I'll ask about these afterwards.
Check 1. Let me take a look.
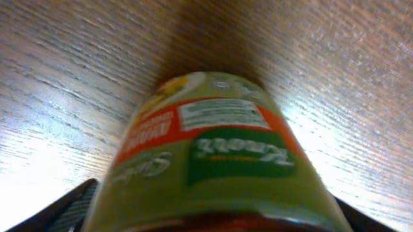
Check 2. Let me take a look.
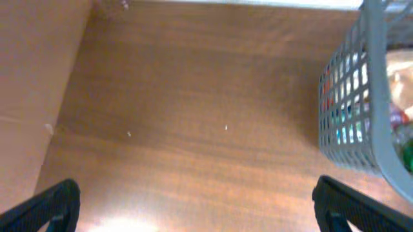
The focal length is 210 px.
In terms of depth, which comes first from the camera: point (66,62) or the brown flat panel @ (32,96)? The brown flat panel @ (32,96)
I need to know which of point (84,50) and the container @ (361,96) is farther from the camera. Point (84,50)
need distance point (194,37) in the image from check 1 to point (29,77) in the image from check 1 0.065 m
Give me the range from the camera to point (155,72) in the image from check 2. 0.560 m
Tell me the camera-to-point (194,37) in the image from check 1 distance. 0.072 m
